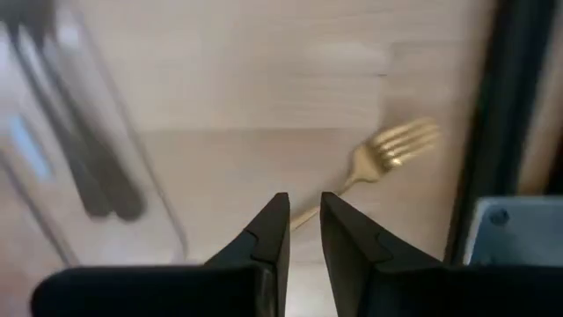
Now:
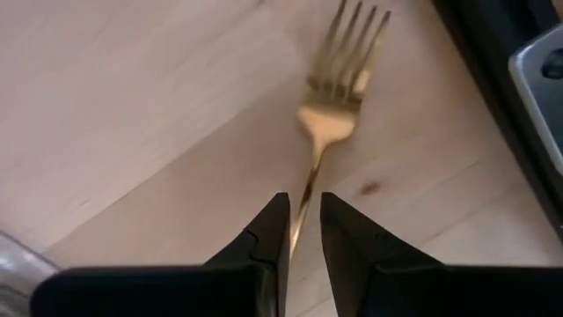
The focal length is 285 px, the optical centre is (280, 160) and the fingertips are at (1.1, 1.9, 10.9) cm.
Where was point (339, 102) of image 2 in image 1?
[378, 162]
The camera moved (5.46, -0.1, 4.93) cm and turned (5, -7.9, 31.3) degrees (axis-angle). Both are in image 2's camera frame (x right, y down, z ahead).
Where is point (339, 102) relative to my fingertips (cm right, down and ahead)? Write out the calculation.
Match in image 1: (378, 162)
Lens distortion: small
Corrected for the turn = (378, 162) rotated by (-5, 7.9, -31.3) degrees = (415, 122)
Shift in x = 415 - 339 = 76 px
Pixels from centre = 415 - 280 = 135 px
Depth = (focal length · move right - pixels from centre · move ahead) / shift = (285 · 5.46 - 135 · 4.93) / 76 = (1556.1 - 665.55) / 76 = 890.55 / 76 = 11.7 cm
Right of the camera = (x - centre x) · depth / focal length = (339 - 280) · 11.7 / 285 = 2.4 cm
Down from the camera = (y - centre y) · depth / focal length = (102 - 160) · 11.7 / 285 = -2.4 cm
From the fingertips = (right, down, depth) - fingertips = (2.4, -2.4, 11.7) - (1.1, 1.9, 10.9) = (1.3, -4.3, 0.8) cm
Between the fingers? no
